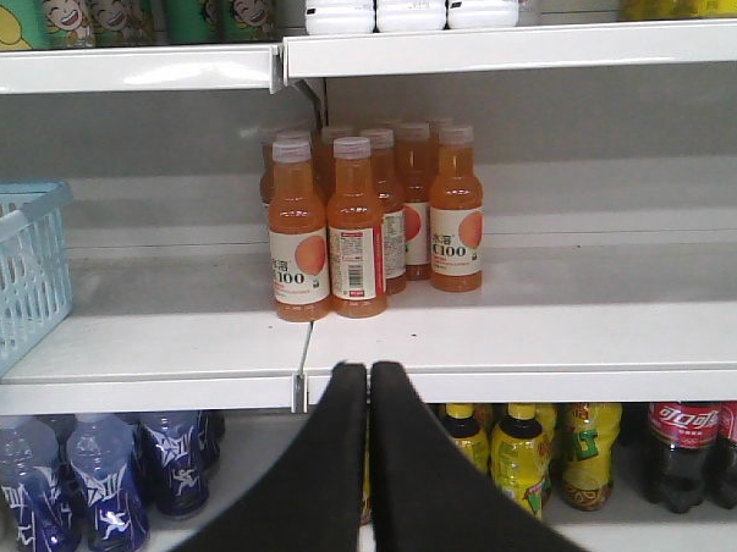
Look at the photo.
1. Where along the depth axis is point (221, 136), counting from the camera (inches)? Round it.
Point (221, 136) sits about 33 in away.
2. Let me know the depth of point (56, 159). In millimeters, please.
Close to 849 mm.
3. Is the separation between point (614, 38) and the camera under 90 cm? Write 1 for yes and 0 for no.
1
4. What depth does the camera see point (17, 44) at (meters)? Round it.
About 0.50 m.
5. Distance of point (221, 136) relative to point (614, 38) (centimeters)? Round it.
Around 55 cm.
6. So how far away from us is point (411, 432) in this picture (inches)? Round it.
The depth is 4 in.
